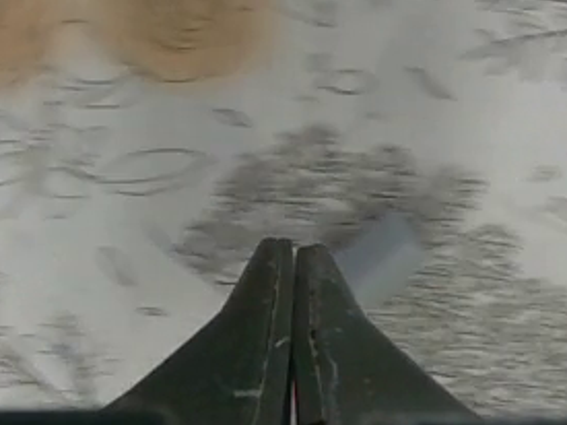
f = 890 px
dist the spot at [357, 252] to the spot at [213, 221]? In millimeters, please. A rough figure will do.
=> That's roughly 28 millimeters.
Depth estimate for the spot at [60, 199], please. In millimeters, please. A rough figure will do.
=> Maybe 172 millimeters.
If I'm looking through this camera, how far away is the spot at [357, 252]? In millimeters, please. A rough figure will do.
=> The camera is 171 millimeters from the spot at [357, 252].
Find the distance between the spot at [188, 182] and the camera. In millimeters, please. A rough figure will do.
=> Roughly 170 millimeters.
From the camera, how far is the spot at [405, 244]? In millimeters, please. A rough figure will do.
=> Its depth is about 171 millimeters.
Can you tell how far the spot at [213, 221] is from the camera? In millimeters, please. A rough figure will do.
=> Around 172 millimeters.
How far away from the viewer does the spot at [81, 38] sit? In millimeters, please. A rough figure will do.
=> 163 millimeters or so.
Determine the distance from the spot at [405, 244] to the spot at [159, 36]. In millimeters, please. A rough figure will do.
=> I get 60 millimeters.
